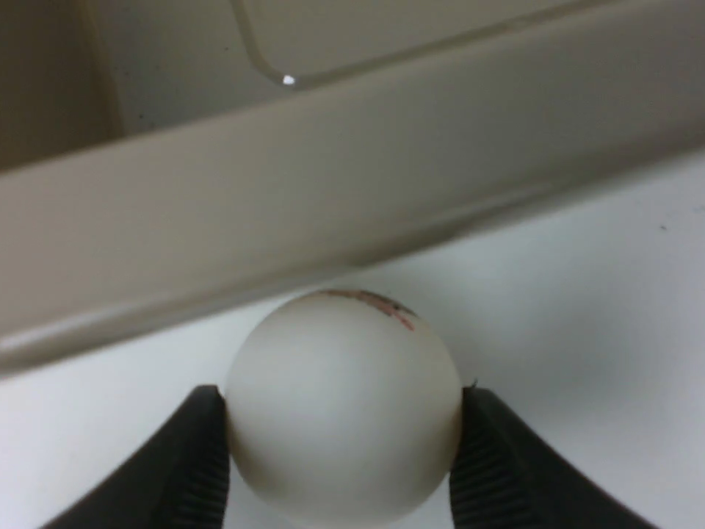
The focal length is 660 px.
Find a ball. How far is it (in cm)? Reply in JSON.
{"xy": [346, 388], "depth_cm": 9.7}
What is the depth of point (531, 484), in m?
0.084
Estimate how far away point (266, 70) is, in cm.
15.9
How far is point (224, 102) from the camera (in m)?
0.157
